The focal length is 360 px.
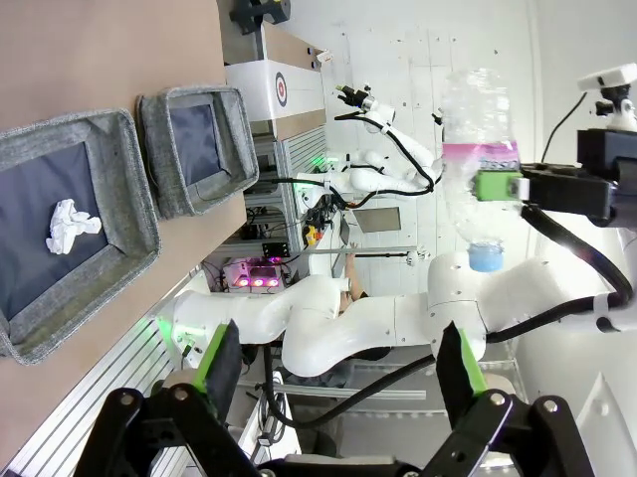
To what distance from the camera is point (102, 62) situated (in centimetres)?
42.5

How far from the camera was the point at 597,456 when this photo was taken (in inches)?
62.64

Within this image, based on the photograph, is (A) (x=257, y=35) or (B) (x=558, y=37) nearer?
(A) (x=257, y=35)

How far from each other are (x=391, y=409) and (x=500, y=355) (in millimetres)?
1622

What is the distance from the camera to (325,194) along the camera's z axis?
7.224ft

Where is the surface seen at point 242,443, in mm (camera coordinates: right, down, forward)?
(-235, 582, 923)

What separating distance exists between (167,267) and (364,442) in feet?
10.719

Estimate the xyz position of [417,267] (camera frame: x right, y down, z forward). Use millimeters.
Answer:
(914, 231, 3424)

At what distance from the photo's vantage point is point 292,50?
6.179 ft

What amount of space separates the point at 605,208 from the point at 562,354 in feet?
9.799

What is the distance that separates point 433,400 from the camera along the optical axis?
3.296 meters

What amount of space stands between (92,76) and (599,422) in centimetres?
291.5

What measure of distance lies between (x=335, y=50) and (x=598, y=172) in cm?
319.6

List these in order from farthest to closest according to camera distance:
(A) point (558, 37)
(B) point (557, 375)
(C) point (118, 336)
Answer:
1. (B) point (557, 375)
2. (A) point (558, 37)
3. (C) point (118, 336)

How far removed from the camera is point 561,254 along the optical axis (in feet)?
7.967

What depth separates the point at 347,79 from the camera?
3.012 m

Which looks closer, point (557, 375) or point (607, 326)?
point (607, 326)

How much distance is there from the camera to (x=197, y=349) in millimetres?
843

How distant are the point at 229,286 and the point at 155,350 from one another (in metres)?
1.908

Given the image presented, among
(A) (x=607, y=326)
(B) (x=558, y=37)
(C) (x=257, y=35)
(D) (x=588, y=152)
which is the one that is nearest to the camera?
(D) (x=588, y=152)

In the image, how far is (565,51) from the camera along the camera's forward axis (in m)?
1.895

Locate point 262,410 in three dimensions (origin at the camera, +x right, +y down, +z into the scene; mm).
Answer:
(-197, 539, 1069)

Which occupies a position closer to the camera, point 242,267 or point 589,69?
point 589,69
